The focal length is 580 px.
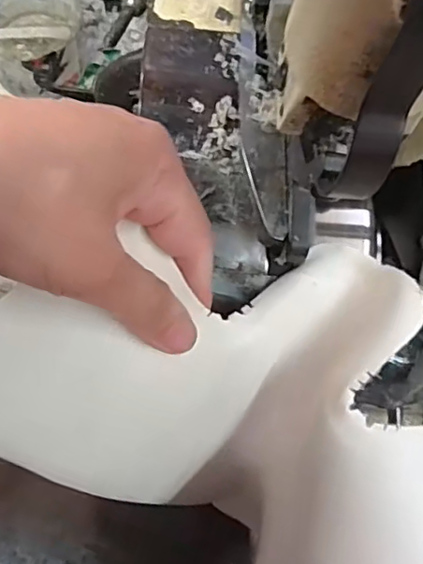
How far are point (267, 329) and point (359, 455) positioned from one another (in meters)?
0.055

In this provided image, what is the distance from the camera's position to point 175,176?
0.188 meters

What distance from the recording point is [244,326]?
0.736 ft

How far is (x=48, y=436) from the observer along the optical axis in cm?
21.1

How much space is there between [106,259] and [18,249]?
25 millimetres

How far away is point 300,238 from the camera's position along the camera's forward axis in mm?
226

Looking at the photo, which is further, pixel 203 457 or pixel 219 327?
pixel 203 457

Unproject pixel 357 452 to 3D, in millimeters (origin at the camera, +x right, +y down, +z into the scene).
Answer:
(48, 56, 200)

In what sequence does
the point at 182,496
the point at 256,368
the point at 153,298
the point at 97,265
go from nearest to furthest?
the point at 97,265
the point at 153,298
the point at 256,368
the point at 182,496

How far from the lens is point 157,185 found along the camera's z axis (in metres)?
0.185

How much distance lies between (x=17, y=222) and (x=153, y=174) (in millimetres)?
49

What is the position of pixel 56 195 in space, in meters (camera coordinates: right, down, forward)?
(-0.042, -0.023, 0.152)

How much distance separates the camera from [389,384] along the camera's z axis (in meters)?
0.260

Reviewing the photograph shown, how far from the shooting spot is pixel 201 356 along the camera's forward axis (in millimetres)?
219

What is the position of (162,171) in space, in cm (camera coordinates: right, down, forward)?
(-1.6, -3.5, 18.3)

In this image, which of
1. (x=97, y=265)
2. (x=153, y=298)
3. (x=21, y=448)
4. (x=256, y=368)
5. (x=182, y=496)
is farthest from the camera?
(x=182, y=496)

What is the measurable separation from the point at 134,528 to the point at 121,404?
14.8cm

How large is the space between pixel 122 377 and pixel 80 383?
0.015 metres

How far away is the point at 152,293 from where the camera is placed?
0.610ft

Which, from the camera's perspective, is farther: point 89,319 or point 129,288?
point 89,319

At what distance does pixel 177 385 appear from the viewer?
220 mm

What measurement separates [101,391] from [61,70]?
0.810 ft
